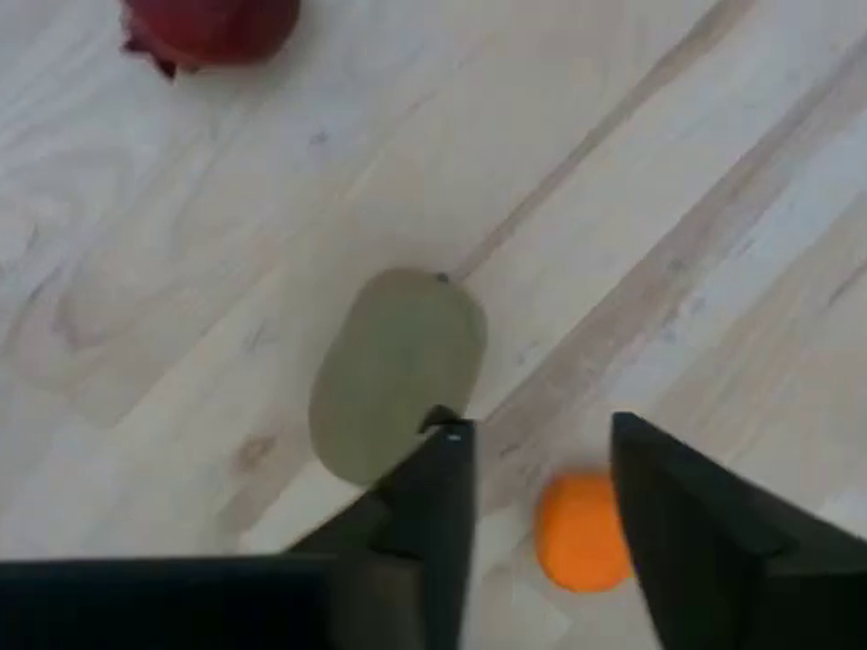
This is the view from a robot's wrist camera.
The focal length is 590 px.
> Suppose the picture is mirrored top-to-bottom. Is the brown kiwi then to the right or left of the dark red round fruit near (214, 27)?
right
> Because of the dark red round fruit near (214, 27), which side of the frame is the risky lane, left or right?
left
